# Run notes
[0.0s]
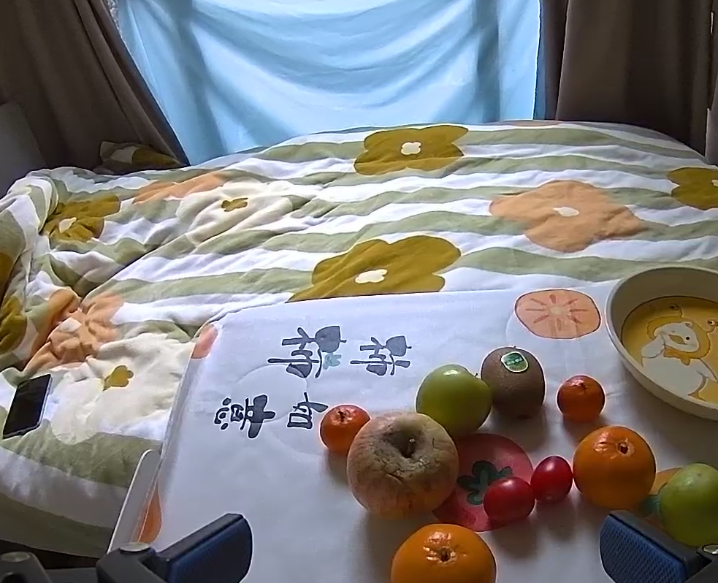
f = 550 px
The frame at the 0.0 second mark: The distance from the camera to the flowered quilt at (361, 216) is 1.105 m.
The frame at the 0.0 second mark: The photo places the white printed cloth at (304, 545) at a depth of 0.336 m.
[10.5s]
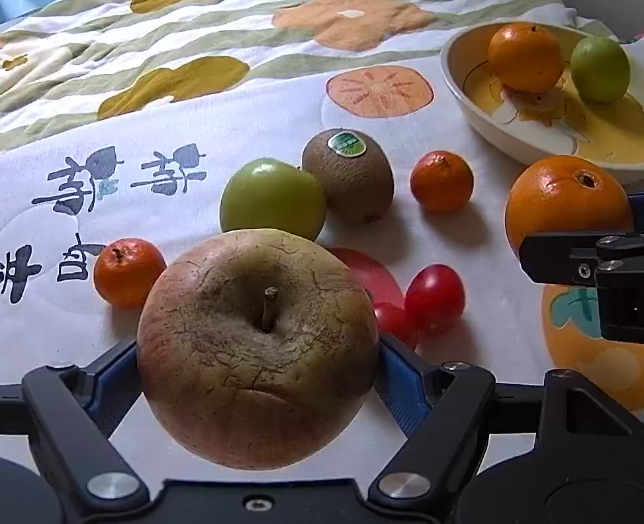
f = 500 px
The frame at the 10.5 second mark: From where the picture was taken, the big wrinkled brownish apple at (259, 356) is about 0.114 m away.
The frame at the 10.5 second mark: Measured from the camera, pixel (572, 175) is 0.174 m away.
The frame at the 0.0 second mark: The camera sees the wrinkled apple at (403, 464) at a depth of 0.314 m.
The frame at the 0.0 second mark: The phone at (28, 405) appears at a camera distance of 0.791 m.
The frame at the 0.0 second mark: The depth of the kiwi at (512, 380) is 0.386 m.
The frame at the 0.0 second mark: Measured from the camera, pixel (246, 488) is 0.383 m away.
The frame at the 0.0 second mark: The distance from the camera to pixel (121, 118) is 1.655 m.
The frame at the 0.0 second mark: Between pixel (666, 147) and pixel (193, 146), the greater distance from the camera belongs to pixel (193, 146).
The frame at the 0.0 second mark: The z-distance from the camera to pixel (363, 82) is 1.646 m.
